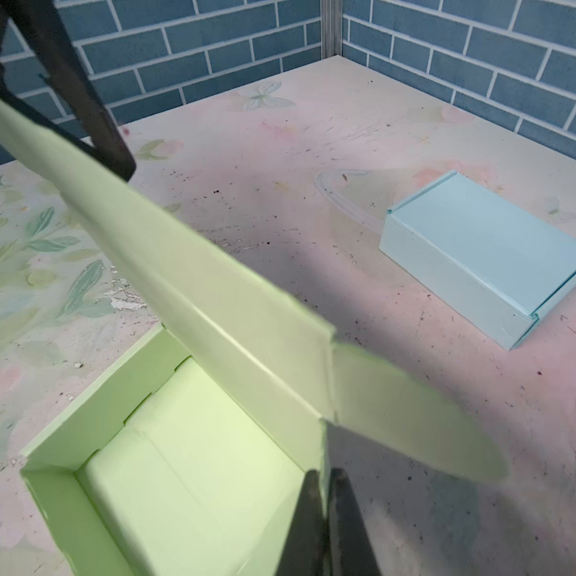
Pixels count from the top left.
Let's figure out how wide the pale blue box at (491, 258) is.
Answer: 0.152 metres
